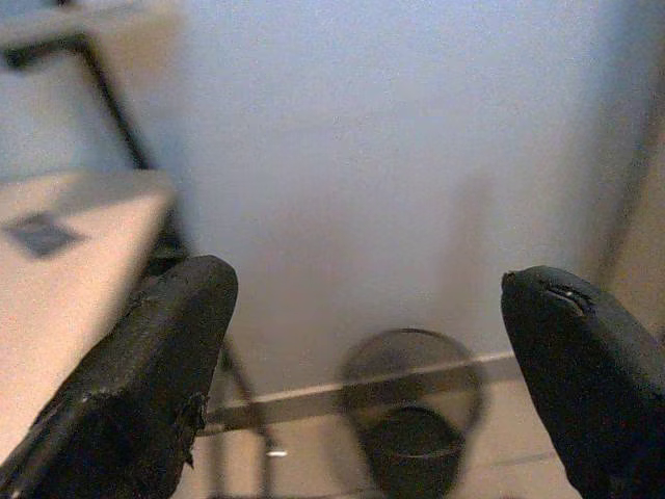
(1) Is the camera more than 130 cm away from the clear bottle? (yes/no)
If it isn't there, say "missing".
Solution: missing
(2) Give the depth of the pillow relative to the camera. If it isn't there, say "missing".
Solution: missing
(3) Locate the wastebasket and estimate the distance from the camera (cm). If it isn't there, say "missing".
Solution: (413, 417), 89.8 cm
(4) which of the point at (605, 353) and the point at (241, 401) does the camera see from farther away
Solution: the point at (241, 401)
